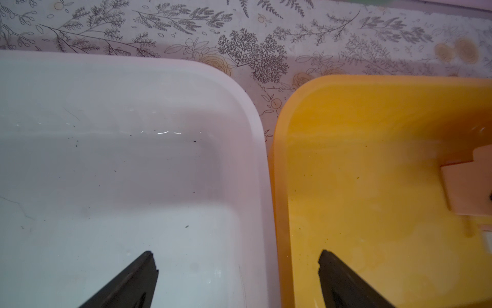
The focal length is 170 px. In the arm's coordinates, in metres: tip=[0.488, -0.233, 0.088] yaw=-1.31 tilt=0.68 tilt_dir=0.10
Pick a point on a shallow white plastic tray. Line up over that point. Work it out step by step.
Shallow white plastic tray: at (134, 169)
Where the gripper would land: (230, 232)
Offset right in the image ≈ -0.090 m
Offset up in the image ≈ 0.054 m
Image right, in the arm's axes = (cos(yaw), sin(yaw)) = (cos(-1.31), sin(-1.31)) = (0.258, -0.966)
Image up, in the arm's axes = (-sin(yaw), cos(yaw)) = (0.966, 0.258)
Move = offset right × image right + offset up × image up = -0.090 × (0.258, -0.966) + 0.054 × (0.966, 0.258) = (0.029, 0.101) m
Target = tip + move = (0.488, -0.233) + (0.029, 0.101) = (0.517, -0.132) m
Distance to move = √(0.029² + 0.101²) = 0.105 m
Lined up to begin with (within 0.02 m)? 0.105 ≥ 0.02, so no
